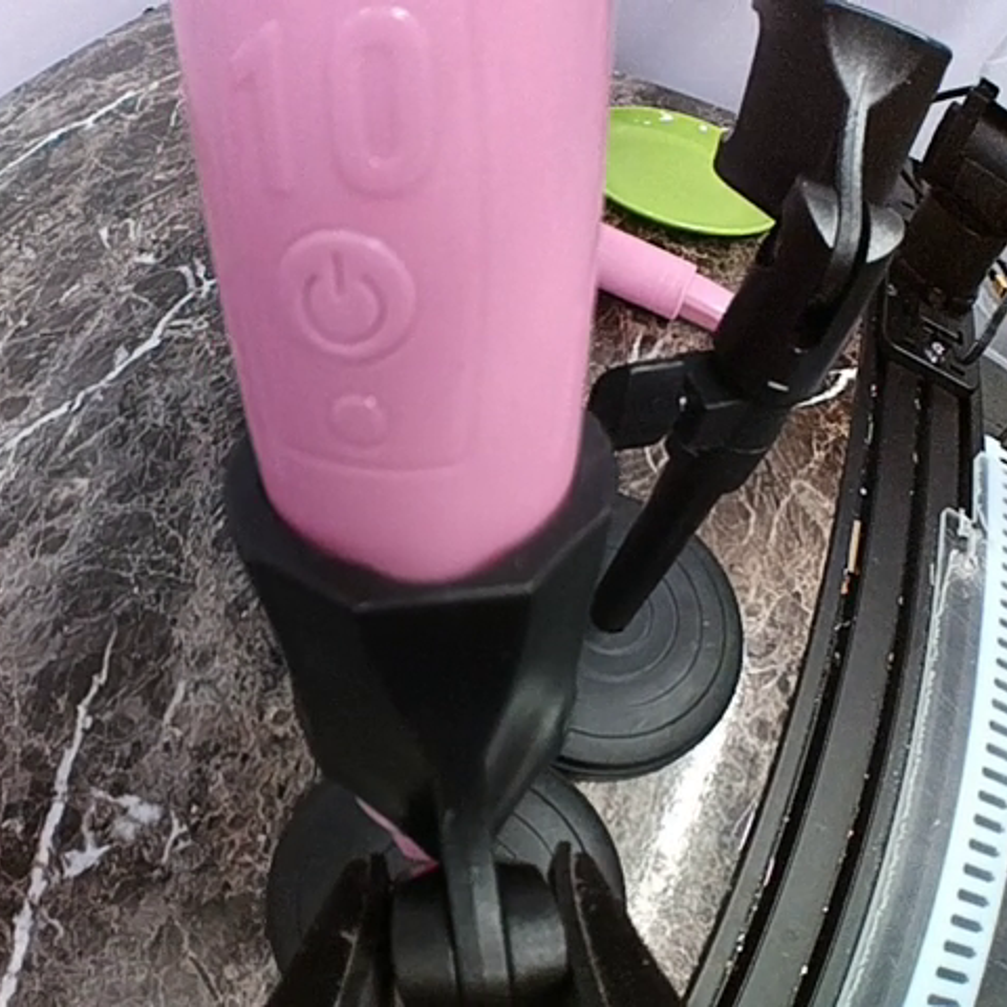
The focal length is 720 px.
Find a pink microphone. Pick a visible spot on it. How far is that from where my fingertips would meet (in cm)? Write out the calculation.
Where the fingertips would meet: pixel (471, 888), depth ≈ 9.2 cm
Pink microphone: pixel (399, 156), depth ≈ 4.2 cm
Forward = object depth − fingertip depth = 4.2 − 9.2 = -5.0 cm
Right of the fingertips ≈ -0.6 cm
Down from the fingertips ≈ -7.6 cm
Straight-line distance = √(forward² + right² + down²) = √((-5.0)² + (-0.6)² + (-7.6)²) = 9.1 cm
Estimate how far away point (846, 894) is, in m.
0.211
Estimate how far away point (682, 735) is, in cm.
23.4
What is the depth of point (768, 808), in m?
0.230
